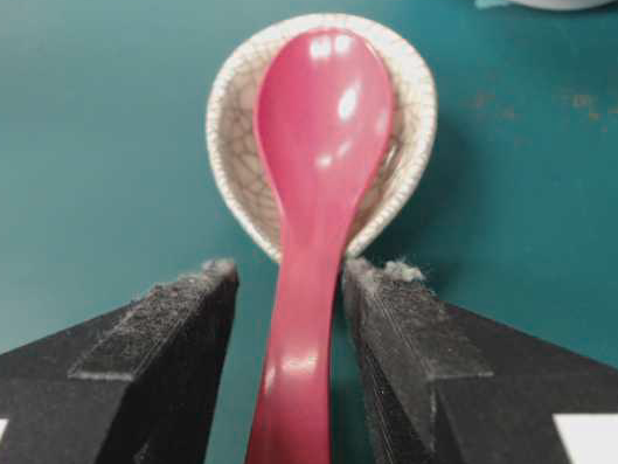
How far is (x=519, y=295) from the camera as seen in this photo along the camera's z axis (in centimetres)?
20.0

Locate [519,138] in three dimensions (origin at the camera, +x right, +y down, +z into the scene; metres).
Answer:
(0.065, -0.029, 0.235)

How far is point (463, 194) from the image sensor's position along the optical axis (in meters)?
0.222

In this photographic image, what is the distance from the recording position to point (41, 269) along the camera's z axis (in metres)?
0.212

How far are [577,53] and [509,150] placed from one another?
0.174 feet

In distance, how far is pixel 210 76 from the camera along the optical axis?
0.853ft

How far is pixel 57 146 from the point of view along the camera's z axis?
0.243 m

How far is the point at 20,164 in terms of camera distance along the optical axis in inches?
9.40

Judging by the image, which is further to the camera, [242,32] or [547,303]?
[242,32]

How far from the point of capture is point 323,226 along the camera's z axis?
183 mm

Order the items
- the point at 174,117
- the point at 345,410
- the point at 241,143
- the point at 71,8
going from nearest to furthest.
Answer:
the point at 345,410, the point at 241,143, the point at 174,117, the point at 71,8

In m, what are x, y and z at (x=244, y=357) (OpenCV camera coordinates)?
(-0.016, 0.032, 0.192)

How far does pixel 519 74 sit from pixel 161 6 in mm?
133

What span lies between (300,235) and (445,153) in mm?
71

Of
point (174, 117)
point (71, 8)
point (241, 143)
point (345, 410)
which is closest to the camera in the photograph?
point (345, 410)

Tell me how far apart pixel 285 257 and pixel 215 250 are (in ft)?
0.127

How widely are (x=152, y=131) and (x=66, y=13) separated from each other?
0.251ft

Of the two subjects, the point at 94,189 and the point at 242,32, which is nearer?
the point at 94,189

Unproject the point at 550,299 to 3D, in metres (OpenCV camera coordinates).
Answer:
(0.063, 0.018, 0.198)

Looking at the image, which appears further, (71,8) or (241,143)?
(71,8)

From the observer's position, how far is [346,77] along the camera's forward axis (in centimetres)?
21.7

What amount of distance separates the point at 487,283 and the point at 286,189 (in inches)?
2.33

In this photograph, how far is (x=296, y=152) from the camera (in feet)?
0.668
